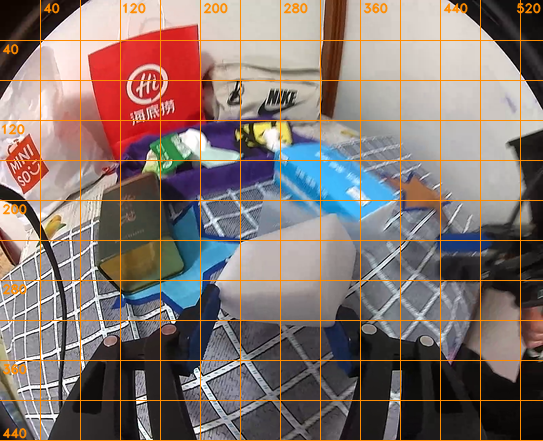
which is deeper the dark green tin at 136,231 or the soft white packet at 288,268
dark green tin
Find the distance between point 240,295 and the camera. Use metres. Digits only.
0.097
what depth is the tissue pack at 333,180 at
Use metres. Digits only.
0.226
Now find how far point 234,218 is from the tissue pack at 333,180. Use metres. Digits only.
0.128
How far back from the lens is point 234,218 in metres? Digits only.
0.256
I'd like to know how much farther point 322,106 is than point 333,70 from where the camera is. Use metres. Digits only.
0.121
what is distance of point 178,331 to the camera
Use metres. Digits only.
0.072
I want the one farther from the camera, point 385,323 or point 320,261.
point 385,323
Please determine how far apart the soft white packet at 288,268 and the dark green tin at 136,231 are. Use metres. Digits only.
0.143
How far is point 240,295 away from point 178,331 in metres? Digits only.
0.035
